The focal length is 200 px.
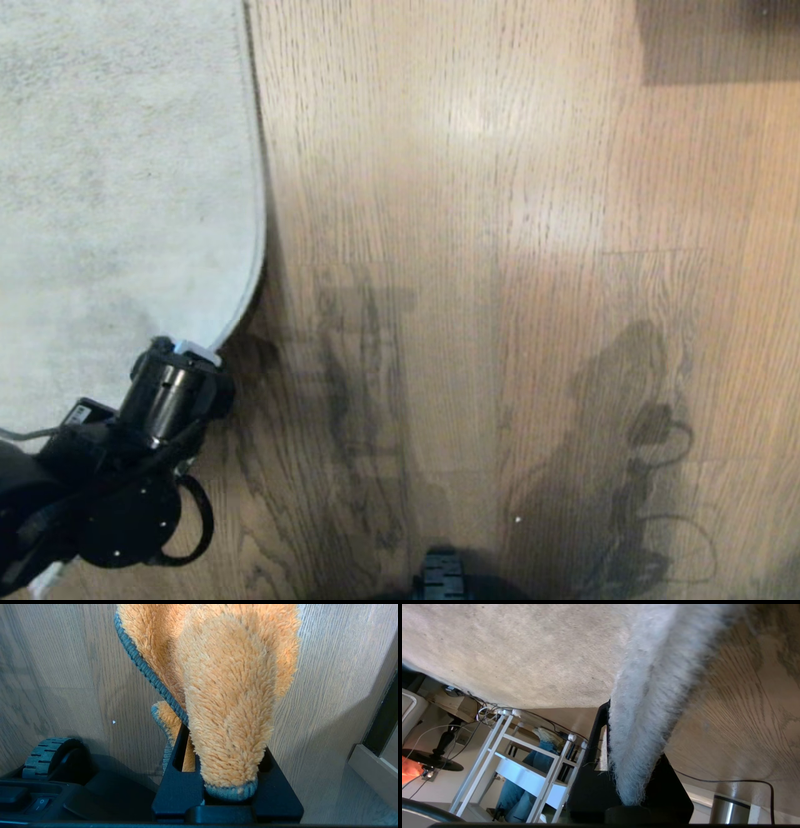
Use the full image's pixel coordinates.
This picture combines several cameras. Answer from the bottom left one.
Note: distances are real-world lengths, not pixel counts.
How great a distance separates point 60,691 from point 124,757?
212 millimetres

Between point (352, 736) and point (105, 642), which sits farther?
point (352, 736)

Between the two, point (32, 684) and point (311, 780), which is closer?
point (32, 684)

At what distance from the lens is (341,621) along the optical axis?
1.170 feet

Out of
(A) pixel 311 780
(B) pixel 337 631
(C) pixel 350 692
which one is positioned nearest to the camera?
(B) pixel 337 631

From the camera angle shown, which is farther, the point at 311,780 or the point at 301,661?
the point at 311,780

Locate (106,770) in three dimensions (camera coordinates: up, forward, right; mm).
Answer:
(-144, 543, -248)

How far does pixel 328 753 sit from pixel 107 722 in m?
0.544

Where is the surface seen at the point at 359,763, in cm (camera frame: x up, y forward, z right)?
(-11.3, 47.7, 38.7)

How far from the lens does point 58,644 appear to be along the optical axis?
1.334ft

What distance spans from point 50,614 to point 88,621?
0.074 metres

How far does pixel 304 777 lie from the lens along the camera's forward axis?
524mm

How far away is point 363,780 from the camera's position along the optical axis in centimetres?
52.8

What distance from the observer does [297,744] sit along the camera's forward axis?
47.7 cm

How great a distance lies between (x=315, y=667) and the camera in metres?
0.393

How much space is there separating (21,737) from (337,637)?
0.748 meters

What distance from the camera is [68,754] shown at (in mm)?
447

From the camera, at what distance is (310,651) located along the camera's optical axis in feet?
1.246

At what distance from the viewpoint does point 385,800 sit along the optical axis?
0.422 meters

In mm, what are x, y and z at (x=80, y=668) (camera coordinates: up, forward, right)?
(103, 425, -248)

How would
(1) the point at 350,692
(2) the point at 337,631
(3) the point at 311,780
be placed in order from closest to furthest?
(2) the point at 337,631, (1) the point at 350,692, (3) the point at 311,780

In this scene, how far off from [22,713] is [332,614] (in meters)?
0.695

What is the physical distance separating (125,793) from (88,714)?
0.202m
